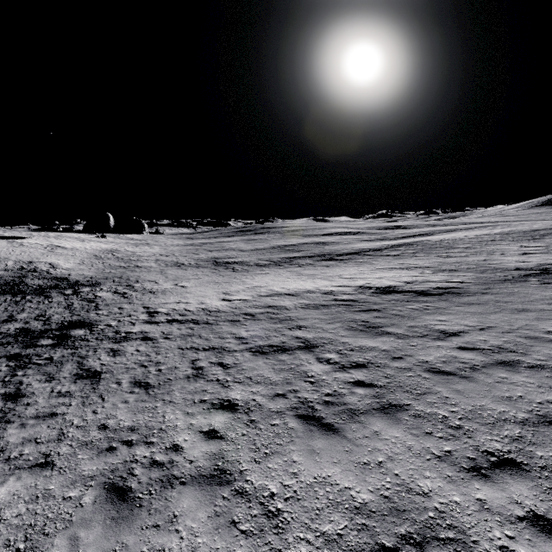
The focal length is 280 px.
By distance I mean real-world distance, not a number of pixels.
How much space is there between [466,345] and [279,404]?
263 inches

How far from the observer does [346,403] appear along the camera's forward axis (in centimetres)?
697

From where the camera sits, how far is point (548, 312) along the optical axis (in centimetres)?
1086

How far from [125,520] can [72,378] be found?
23.4ft

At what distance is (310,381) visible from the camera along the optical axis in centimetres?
809

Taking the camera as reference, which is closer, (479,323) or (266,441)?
(266,441)

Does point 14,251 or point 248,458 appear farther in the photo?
point 14,251

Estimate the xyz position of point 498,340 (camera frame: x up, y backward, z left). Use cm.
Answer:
(-216, -929, -747)

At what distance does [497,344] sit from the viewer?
902 cm

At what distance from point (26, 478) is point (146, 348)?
6216 millimetres

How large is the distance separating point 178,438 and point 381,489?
4354 millimetres

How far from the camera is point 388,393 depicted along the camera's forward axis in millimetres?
7160

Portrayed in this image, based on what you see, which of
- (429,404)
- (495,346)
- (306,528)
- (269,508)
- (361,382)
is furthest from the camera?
(495,346)

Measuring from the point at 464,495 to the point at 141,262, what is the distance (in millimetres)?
41145

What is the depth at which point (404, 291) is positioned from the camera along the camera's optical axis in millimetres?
16750

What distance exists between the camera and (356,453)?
5449 millimetres

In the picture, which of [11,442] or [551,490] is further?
[11,442]

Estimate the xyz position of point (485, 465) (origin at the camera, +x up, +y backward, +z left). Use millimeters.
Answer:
(-3363, -4902, -3715)

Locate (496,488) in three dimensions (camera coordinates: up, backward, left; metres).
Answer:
(-3.45, -4.48, -3.58)

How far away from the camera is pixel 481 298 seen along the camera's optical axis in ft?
44.3

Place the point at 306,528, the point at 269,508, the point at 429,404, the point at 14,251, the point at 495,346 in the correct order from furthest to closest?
the point at 14,251
the point at 495,346
the point at 429,404
the point at 269,508
the point at 306,528

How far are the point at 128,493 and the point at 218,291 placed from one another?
1686 centimetres

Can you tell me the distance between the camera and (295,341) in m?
11.1
